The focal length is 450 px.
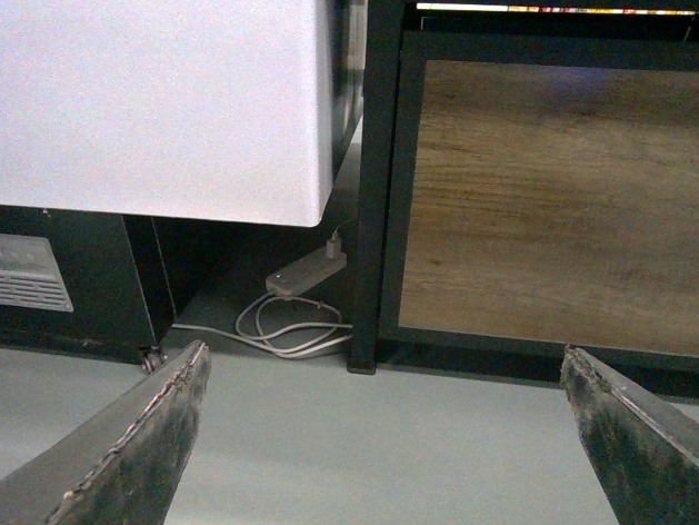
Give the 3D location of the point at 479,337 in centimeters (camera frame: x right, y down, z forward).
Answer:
(21.0, 12.1, 71.5)

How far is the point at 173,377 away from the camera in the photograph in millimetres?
82

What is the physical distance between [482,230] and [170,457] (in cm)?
58.1

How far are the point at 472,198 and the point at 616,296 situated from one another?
0.873 ft

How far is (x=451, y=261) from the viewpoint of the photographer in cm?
64.6

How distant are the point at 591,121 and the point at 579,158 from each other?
0.146 feet

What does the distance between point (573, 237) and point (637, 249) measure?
0.088 meters

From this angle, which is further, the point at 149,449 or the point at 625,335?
the point at 625,335

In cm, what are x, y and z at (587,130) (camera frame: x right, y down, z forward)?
(28.7, -15.9, 53.4)

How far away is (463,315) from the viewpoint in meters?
0.696

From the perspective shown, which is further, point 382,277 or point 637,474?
point 382,277

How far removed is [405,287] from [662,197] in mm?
358

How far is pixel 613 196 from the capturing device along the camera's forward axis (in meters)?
0.568

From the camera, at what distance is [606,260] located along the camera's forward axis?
2.020 feet

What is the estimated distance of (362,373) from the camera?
80.4 centimetres

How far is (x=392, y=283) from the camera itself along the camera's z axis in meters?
0.682

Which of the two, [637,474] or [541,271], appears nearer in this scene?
[637,474]

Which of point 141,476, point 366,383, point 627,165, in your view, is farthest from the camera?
point 366,383

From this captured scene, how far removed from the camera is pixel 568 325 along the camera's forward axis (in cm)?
67.7

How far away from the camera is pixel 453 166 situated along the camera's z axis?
57.2cm

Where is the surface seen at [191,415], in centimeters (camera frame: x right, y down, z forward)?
(-3.2, 3.1, 8.9)

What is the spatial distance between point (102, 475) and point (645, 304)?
0.747 m

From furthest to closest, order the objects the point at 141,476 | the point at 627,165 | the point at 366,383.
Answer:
1. the point at 366,383
2. the point at 627,165
3. the point at 141,476
